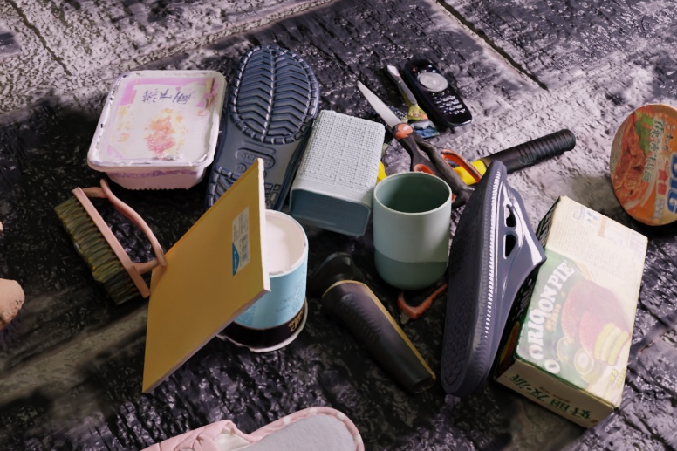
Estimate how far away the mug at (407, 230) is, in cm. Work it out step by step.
Edges: (412, 171), (412, 290)
Actual size ≈ 12.9 cm
Size in the image = 290 − 171 = 119 px
Focal length ≈ 800 px
Distance = focal length × actual size ÷ size in the image = 800 × 12.9 ÷ 119 = 86.7 cm
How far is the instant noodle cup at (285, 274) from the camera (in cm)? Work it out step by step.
Edges: (299, 222), (249, 350)
Actual size ≈ 13.6 cm
Size in the image = √((299 − 249)² + (350 − 222)²) = 137 px
Distance = focal length × actual size ÷ size in the image = 800 × 13.6 ÷ 137 = 79.4 cm
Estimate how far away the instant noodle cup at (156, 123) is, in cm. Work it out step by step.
Edges: (94, 131), (219, 131)
Actual size ≈ 14.4 cm
Size in the image = 219 − 94 = 125 px
Distance = focal length × actual size ÷ size in the image = 800 × 14.4 ÷ 125 = 92.2 cm
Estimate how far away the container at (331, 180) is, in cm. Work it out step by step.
Edges: (352, 116), (323, 229)
Actual size ≈ 13.2 cm
Size in the image = √((352 − 323)² + (229 − 116)²) = 117 px
Distance = focal length × actual size ÷ size in the image = 800 × 13.2 ÷ 117 = 90.3 cm
